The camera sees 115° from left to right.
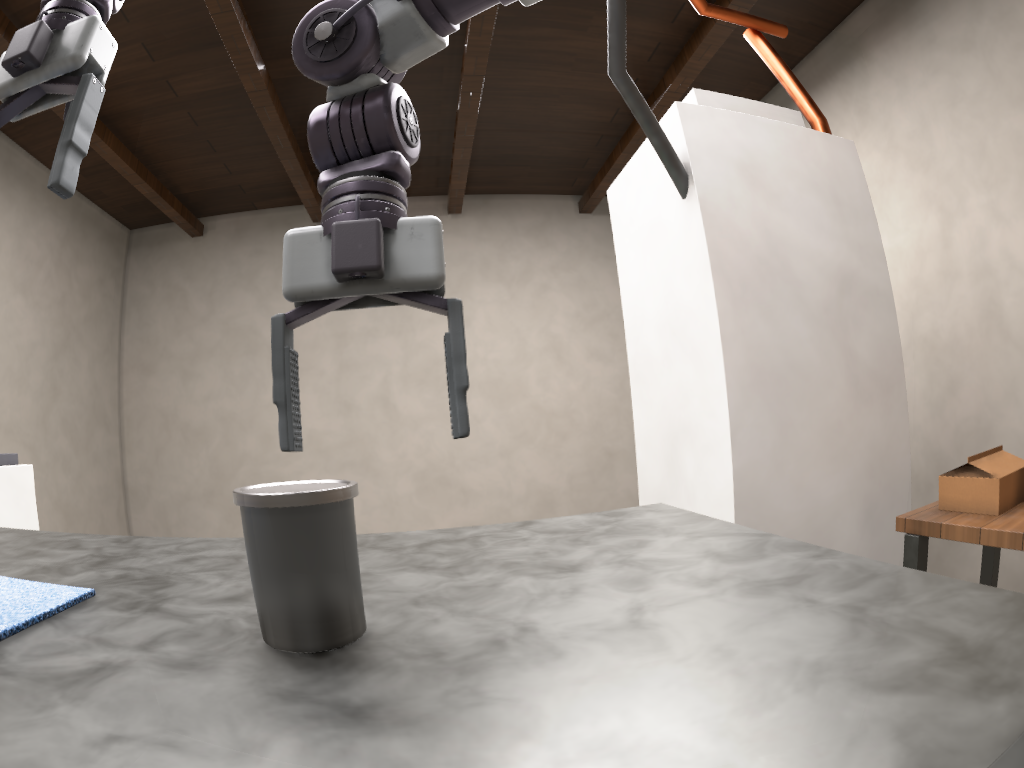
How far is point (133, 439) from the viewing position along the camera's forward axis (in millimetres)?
3677

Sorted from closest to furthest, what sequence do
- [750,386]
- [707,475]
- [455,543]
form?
1. [455,543]
2. [750,386]
3. [707,475]

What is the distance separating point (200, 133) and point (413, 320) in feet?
7.42

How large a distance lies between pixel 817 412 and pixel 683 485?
17.45 inches

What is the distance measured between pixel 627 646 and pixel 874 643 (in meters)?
0.15

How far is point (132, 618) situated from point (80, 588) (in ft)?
0.34

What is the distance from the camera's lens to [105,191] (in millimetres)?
3036

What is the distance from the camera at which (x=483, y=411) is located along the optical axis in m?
4.20

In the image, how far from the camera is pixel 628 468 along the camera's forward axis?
14.270 ft

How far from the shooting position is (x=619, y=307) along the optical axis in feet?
14.67

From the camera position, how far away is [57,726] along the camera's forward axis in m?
0.14

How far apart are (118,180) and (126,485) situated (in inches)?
103.24

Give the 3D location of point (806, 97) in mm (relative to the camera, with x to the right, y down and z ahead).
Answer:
(1054, -1026, 1419)

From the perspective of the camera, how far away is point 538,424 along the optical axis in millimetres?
4260

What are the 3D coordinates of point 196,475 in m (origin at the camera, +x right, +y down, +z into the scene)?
(-2.699, 0.783, 3.757)

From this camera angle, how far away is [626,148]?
331.8 centimetres

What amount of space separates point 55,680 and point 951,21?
10.289 feet

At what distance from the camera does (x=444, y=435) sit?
413.1cm

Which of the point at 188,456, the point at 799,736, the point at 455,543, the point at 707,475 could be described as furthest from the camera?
the point at 188,456

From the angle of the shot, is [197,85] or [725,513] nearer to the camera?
[725,513]

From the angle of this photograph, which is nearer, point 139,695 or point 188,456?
point 139,695

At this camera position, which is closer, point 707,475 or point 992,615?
point 992,615

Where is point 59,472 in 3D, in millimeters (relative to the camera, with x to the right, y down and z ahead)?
(-3352, 656, 2702)
